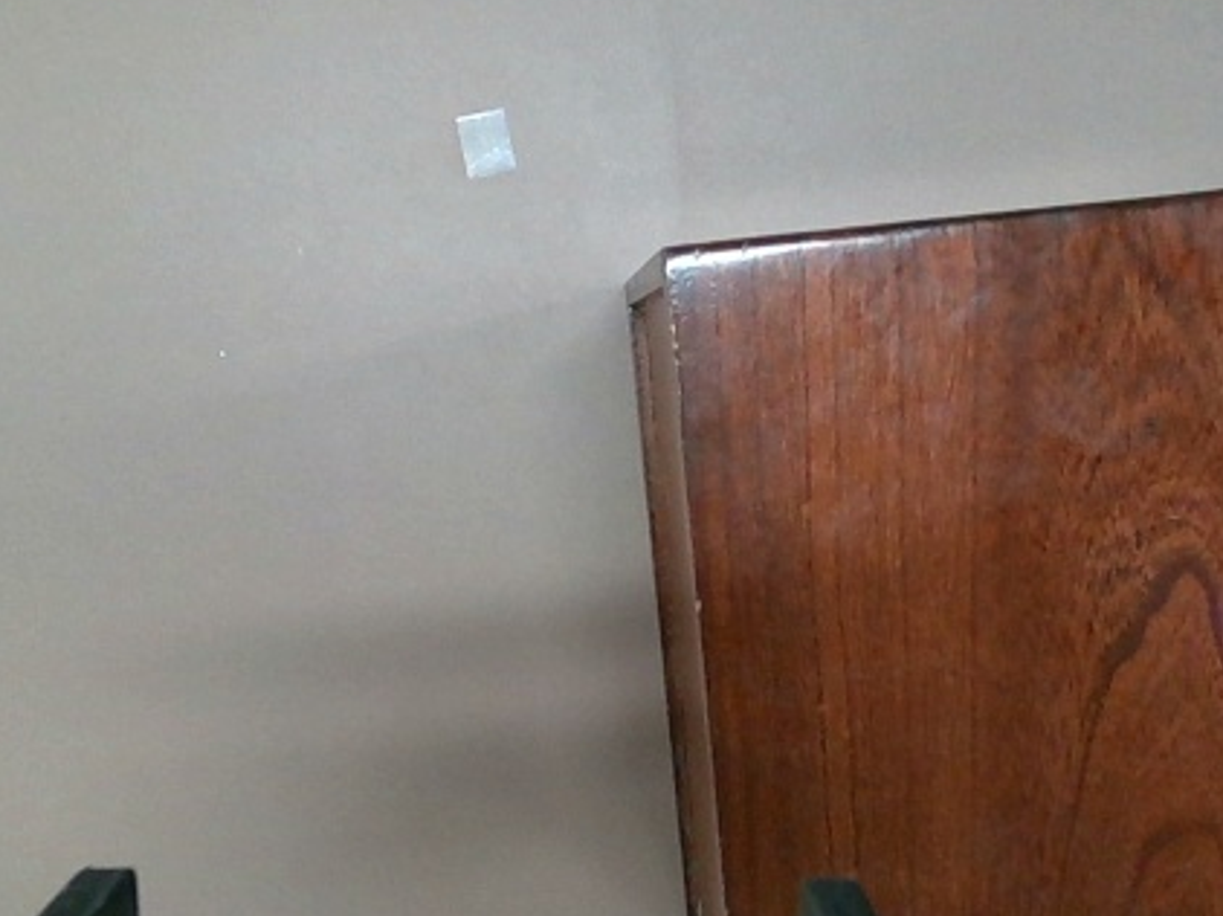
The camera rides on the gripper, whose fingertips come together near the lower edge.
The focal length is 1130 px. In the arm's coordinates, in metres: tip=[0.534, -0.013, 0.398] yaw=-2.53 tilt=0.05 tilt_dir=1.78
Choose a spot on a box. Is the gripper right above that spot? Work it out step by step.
Box: at (1053, 639)
Where the gripper would land: (538, 491)
Error right in the image: about 0.171 m
Error up in the image: about -0.020 m
Image right, in the arm's axes = (cos(yaw), sin(yaw)) = (cos(-2.53), sin(-2.53)) = (-0.819, -0.574)
Image up, in the arm's axes = (-sin(yaw), cos(yaw)) = (0.574, -0.819)
Move = error right * image right + error up * image up = 0.171 * (-0.819, -0.574) + (-0.020) * (0.574, -0.819) = (-0.152, -0.082) m
New position = tip + move = (0.534, -0.013) + (-0.152, -0.082) = (0.382, -0.095) m
Distance to move = sqrt((-0.152)^2 + (-0.082)^2) = 0.173 m
Lined up (within 0.02 m)? 0.173 >= 0.02, so no
